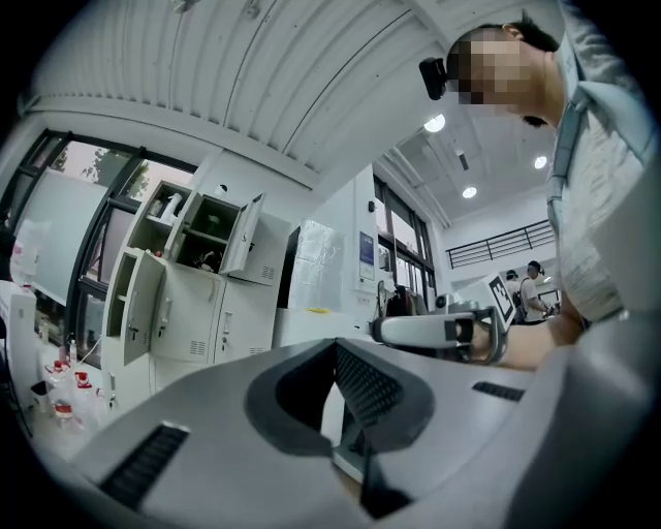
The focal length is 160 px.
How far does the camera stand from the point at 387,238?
308.9 centimetres

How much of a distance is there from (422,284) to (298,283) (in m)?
3.976

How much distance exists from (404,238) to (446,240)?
2865mm

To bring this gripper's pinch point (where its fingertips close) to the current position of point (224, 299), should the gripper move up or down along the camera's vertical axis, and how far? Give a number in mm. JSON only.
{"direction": "down", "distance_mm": 107}

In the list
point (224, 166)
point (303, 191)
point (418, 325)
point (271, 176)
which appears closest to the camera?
point (418, 325)

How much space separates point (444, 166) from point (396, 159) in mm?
1416

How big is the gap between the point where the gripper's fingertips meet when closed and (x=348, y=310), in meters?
1.709

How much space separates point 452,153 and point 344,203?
11.692 feet

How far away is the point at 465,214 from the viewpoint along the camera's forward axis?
14.925 feet

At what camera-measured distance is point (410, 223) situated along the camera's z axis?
14.468ft

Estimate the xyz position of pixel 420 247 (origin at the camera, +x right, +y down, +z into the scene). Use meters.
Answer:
(2.683, -0.573, 4.336)

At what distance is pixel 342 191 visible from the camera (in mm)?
2158

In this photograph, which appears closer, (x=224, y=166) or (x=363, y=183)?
(x=224, y=166)

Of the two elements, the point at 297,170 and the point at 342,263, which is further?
the point at 297,170

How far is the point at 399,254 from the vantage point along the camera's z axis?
3335 mm

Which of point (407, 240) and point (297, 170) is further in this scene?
point (407, 240)

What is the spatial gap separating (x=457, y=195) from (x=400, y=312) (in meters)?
4.659

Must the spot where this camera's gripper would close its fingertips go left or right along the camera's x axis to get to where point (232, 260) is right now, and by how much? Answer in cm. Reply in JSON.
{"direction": "left", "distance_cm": 45.3}

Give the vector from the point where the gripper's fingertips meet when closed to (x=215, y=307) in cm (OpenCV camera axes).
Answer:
(-57.7, 14.7, 53.7)

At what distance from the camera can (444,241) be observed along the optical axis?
519.5 centimetres

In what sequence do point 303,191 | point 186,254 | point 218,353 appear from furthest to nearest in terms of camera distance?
point 303,191 > point 186,254 > point 218,353

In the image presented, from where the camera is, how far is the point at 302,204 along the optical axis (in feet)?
5.491

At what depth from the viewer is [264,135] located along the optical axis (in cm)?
128.3

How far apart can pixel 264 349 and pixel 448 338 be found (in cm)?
85.9

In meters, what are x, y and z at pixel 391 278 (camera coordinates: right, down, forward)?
(1.173, 0.237, 2.942)

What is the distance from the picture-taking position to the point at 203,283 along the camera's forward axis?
63.3cm

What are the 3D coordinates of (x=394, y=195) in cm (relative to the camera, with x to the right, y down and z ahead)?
(179.9, -205.4, 414.0)
